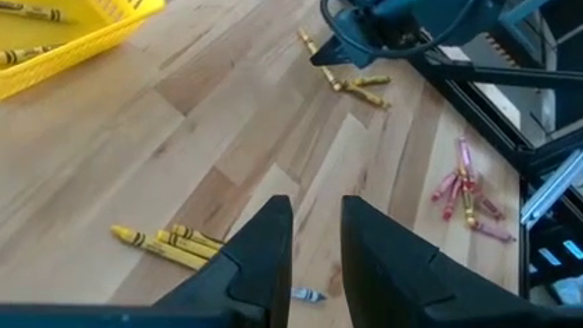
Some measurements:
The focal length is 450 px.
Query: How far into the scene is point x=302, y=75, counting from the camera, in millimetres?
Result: 513 millimetres.
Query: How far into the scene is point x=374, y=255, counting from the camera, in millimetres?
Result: 77 millimetres.
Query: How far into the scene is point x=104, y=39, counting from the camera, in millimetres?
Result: 327 millimetres.
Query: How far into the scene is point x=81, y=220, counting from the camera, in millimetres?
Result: 299 millimetres.
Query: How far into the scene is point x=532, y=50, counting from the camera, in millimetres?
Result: 3837 millimetres.
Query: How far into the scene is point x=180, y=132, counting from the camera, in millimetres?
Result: 379 millimetres.
